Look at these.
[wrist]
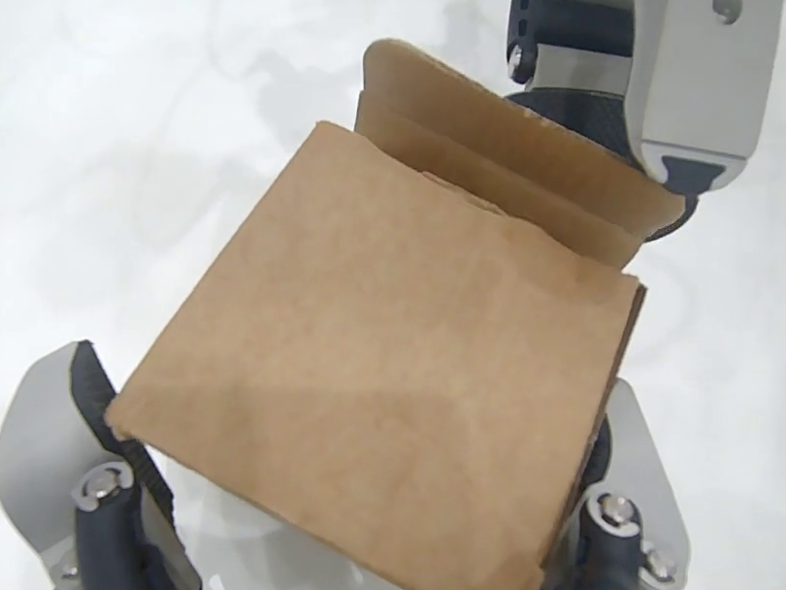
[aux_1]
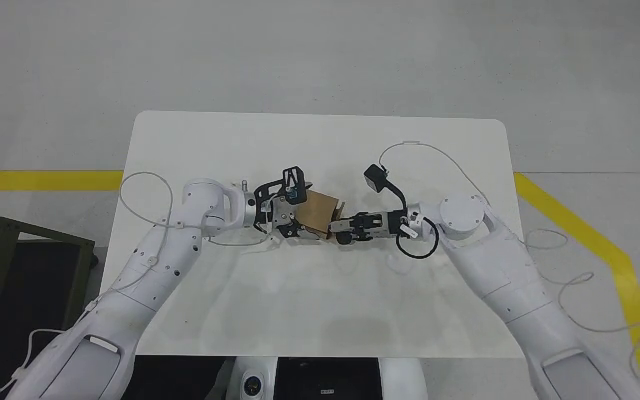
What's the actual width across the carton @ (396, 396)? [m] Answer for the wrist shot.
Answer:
~0.083m
